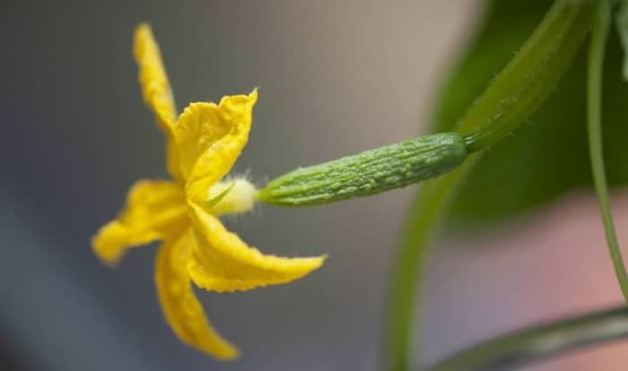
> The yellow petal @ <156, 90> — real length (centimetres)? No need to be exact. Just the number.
2
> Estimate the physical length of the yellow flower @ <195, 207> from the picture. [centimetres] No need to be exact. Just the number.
4
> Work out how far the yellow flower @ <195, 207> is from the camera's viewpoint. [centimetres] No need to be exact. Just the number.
16
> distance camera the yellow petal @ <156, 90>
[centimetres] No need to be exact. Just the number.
17
